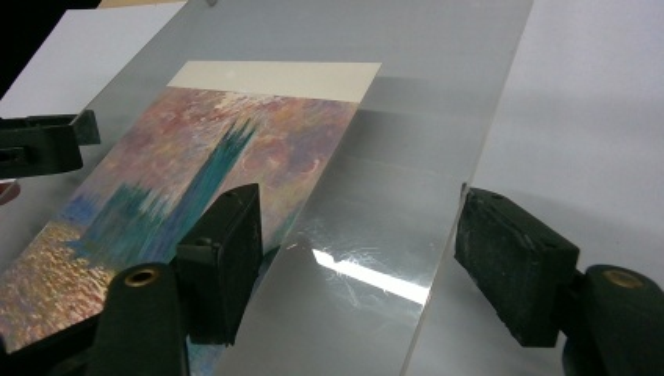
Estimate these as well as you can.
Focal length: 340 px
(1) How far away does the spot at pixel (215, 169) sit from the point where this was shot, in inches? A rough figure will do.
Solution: approx. 5 in
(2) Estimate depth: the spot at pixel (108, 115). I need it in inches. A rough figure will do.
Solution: approx. 11 in
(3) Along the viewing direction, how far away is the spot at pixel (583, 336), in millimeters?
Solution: approx. 60 mm
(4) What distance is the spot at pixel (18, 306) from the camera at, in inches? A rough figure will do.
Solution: approx. 5 in
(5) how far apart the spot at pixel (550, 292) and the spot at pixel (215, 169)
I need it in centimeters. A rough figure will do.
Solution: approx. 12 cm
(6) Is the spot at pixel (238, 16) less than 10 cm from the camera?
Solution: no
